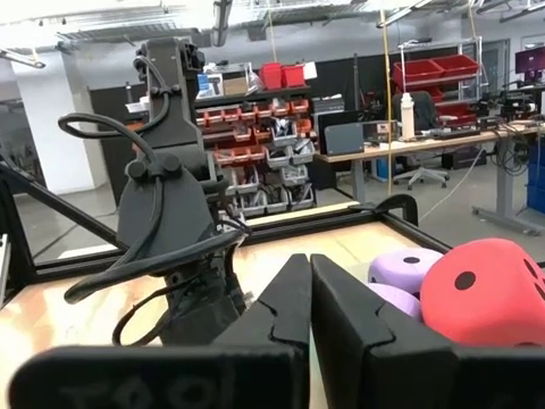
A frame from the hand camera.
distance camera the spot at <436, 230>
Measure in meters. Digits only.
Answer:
2.890
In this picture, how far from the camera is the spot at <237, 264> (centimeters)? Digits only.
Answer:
66.0
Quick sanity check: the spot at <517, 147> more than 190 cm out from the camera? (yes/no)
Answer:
yes
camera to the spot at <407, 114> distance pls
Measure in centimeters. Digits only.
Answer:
271.5
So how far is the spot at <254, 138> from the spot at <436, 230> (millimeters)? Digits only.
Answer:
1636
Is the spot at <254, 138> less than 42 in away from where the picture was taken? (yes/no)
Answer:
no
